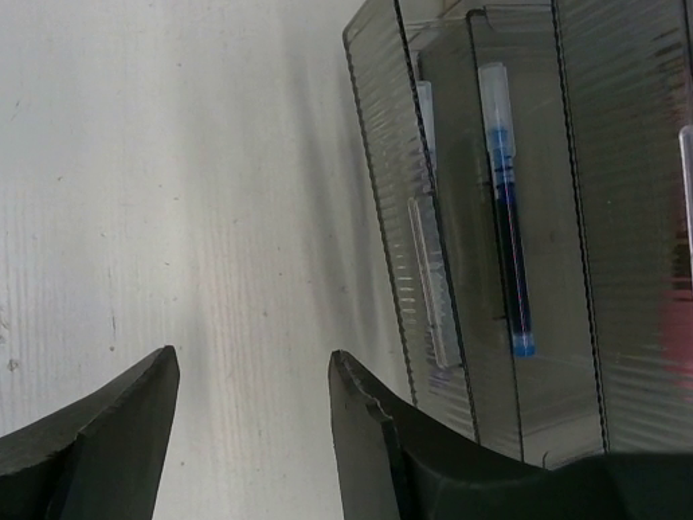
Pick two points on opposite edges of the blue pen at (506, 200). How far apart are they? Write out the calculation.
True size ≈ 14.5 cm
Edges: (491, 63), (525, 357)
Apparent size = √((525 - 491)² + (357 - 63)²) = 296 px
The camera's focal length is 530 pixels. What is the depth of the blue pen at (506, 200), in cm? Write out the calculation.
Depth = focal length × true size / apparent size = 530 × 14.5 / 296 = 26.0 cm
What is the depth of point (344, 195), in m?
0.30
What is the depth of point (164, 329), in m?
0.28
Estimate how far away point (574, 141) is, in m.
0.22
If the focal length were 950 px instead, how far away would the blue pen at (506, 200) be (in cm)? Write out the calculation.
Depth = focal length × true size / apparent size = 950 × 14.5 / 296 = 46.5 cm
